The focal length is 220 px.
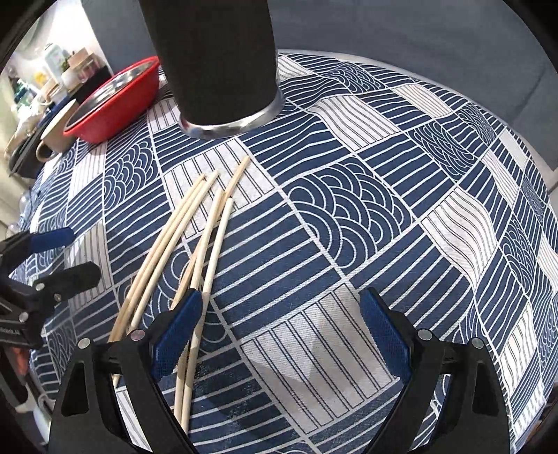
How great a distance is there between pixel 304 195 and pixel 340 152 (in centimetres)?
5.5

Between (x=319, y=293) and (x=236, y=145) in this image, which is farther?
(x=236, y=145)

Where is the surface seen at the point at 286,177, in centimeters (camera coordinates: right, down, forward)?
(0.6, -4.1, 15.5)

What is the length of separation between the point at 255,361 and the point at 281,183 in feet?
0.393

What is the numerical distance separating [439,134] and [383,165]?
115mm

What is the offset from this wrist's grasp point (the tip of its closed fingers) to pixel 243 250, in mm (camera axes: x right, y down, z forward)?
(-23, -25, 5)

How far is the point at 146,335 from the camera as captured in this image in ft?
0.214

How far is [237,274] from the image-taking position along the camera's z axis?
128 mm

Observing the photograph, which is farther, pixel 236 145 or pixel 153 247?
pixel 236 145

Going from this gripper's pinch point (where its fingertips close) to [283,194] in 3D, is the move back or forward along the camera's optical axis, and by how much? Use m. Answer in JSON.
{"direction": "forward", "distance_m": 0.020}

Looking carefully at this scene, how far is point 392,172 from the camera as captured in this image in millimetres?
154

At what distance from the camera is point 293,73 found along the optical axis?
0.231 metres

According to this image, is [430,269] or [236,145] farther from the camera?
[236,145]

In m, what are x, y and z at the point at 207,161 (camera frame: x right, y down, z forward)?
(-0.061, -0.061, 0.168)

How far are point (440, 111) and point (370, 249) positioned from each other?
0.250 meters

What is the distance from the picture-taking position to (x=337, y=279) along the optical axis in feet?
0.403

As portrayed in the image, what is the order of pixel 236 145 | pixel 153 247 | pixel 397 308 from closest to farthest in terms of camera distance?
pixel 397 308 → pixel 153 247 → pixel 236 145

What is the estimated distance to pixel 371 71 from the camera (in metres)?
0.230

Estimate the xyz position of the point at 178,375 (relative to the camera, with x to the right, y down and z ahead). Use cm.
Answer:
(-6.2, 8.8, 10.1)

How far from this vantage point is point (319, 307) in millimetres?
118

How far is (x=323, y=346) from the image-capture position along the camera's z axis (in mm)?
108

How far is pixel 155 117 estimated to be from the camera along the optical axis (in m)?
0.209

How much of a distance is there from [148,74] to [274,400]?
1.104 ft

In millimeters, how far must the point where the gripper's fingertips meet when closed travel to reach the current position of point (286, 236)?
35

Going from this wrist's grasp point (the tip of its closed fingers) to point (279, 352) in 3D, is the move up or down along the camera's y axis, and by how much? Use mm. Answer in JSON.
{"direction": "down", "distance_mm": 31}

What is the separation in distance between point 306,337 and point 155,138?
236 millimetres

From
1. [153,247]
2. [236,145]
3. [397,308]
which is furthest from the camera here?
[236,145]
